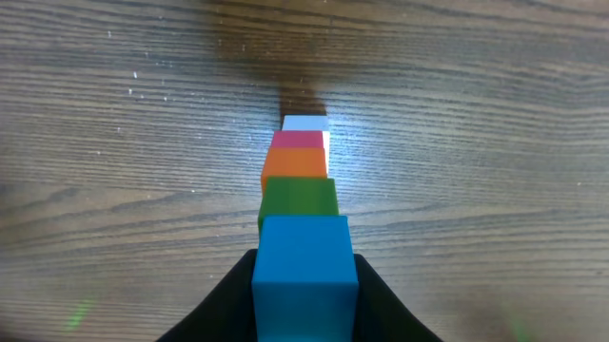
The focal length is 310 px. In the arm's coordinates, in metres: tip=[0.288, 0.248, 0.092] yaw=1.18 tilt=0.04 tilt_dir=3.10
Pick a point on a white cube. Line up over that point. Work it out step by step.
White cube: pixel (304, 123)
Spot straight below the gripper: (304, 269)
Gap right in the picture ≈ -0.003 m
Gap up in the picture ≈ 0.018 m
Picture right, in the arm's axes = (cos(yaw), sin(yaw)) = (cos(1.18), sin(1.18)) = (0.381, 0.925)
Picture up, in the arm's axes = (-sin(yaw), cos(yaw)) = (-0.925, 0.381)
Move = gap right * picture right + gap up * picture up = -0.003 * (0.381, 0.925) + 0.018 * (-0.925, 0.381) = (-0.018, 0.004) m
Target = tip + move = (0.288, 0.248) + (-0.018, 0.004) = (0.270, 0.252) m
Length of the move = sqrt((-0.018)^2 + 0.004^2) = 0.018 m
Lined up before moving (within 0.02 m)? 0.018 < 0.02, so yes
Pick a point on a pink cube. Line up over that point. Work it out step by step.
Pink cube: pixel (297, 140)
Spot straight below the gripper: (304, 269)
Gap right in the picture ≈ -0.006 m
Gap up in the picture ≈ 0.022 m
Picture right, in the arm's axes = (cos(yaw), sin(yaw)) = (cos(1.18), sin(1.18)) = (0.381, 0.925)
Picture up, in the arm's axes = (-sin(yaw), cos(yaw)) = (-0.925, 0.381)
Move = gap right * picture right + gap up * picture up = -0.006 * (0.381, 0.925) + 0.022 * (-0.925, 0.381) = (-0.023, 0.003) m
Target = tip + move = (0.288, 0.248) + (-0.023, 0.003) = (0.265, 0.251) m
Length of the move = sqrt((-0.023)^2 + 0.003^2) = 0.023 m
Lined up before moving (within 0.02 m)? 0.023 >= 0.02, so no
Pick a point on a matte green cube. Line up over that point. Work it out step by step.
Matte green cube: pixel (299, 198)
Spot straight below the gripper: (304, 269)
Gap right in the picture ≈ -0.003 m
Gap up in the picture ≈ 0.017 m
Picture right, in the arm's axes = (cos(yaw), sin(yaw)) = (cos(1.18), sin(1.18)) = (0.381, 0.925)
Picture up, in the arm's axes = (-sin(yaw), cos(yaw)) = (-0.925, 0.381)
Move = gap right * picture right + gap up * picture up = -0.003 * (0.381, 0.925) + 0.017 * (-0.925, 0.381) = (-0.017, 0.004) m
Target = tip + move = (0.288, 0.248) + (-0.017, 0.004) = (0.271, 0.252) m
Length of the move = sqrt((-0.017)^2 + 0.004^2) = 0.017 m
Lined up before moving (within 0.02 m)? 0.017 < 0.02, so yes
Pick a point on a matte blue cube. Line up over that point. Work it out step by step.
Matte blue cube: pixel (304, 249)
Spot straight below the gripper: (304, 269)
Gap right in the picture ≈ 0.000 m
Gap up in the picture ≈ 0.017 m
Picture right, in the arm's axes = (cos(yaw), sin(yaw)) = (cos(1.18), sin(1.18)) = (0.381, 0.925)
Picture up, in the arm's axes = (-sin(yaw), cos(yaw)) = (-0.925, 0.381)
Move = gap right * picture right + gap up * picture up = 0.000 * (0.381, 0.925) + 0.017 * (-0.925, 0.381) = (-0.016, 0.006) m
Target = tip + move = (0.288, 0.248) + (-0.016, 0.006) = (0.272, 0.254) m
Length of the move = sqrt((-0.016)^2 + 0.006^2) = 0.017 m
Lined up before moving (within 0.02 m)? 0.017 < 0.02, so yes
